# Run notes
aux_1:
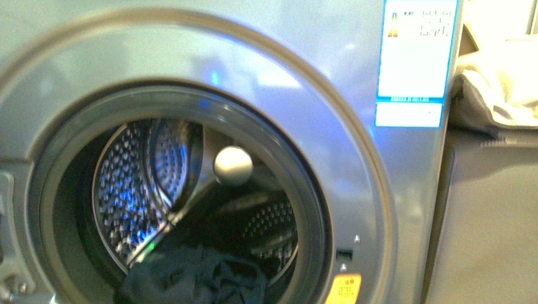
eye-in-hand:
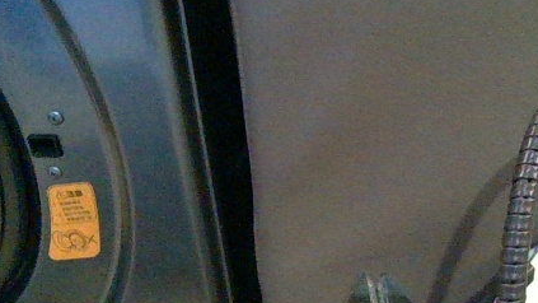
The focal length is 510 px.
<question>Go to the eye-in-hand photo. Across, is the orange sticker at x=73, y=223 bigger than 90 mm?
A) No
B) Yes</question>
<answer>A)</answer>
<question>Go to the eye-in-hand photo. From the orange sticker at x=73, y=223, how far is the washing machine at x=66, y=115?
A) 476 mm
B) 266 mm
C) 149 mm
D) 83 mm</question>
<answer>D)</answer>
